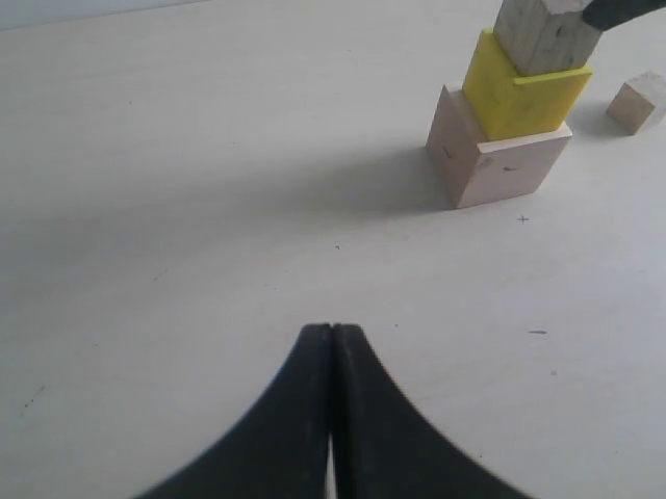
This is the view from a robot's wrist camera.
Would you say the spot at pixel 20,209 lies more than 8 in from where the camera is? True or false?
True
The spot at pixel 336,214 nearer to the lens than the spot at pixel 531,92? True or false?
False
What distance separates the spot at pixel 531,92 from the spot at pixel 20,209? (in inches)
16.9
